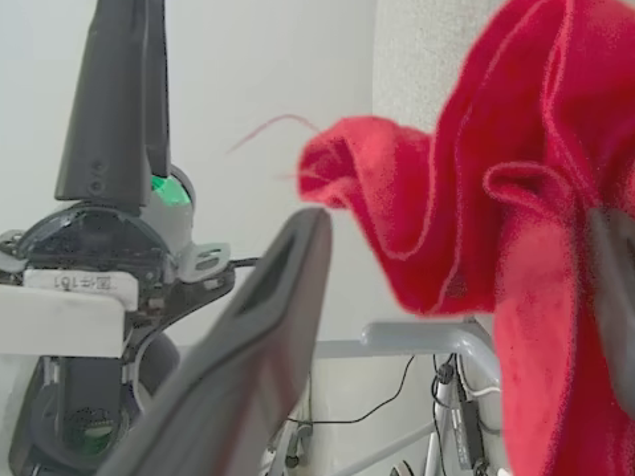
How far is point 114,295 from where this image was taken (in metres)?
0.221

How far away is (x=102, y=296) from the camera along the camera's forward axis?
0.219 metres

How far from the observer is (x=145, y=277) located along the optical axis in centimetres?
23.1

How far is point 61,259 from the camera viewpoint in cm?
22.4

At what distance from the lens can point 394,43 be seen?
1.275 feet

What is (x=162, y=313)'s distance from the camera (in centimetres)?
24.0

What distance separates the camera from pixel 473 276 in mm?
117

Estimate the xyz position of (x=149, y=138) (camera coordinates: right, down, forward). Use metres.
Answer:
(-0.056, -0.034, 0.233)

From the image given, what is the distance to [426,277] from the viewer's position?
119mm

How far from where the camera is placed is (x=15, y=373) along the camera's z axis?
0.844 feet
